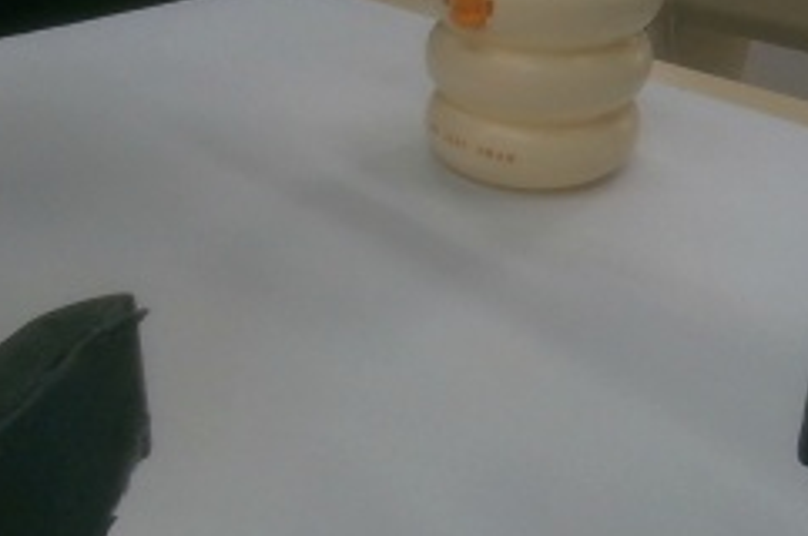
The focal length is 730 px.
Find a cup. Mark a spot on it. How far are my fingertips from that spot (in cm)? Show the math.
Where the fingertips would meet: at (462, 316), depth: about 11.2 cm
Cup: at (544, 55), depth: about 29.5 cm
Ahead = object depth - fingertip depth = 29.5 - 11.2 = 18.3 cm
Right of the fingertips: about 4.8 cm
Down from the fingertips: about -9.5 cm
Distance = sqrt(ahead^2 + right^2 + down^2) = sqrt(18.3^2 + 4.8^2 + (-9.5)^2) = 21.2 cm
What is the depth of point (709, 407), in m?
0.222
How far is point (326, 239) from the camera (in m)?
0.300
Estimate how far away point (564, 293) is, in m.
0.270
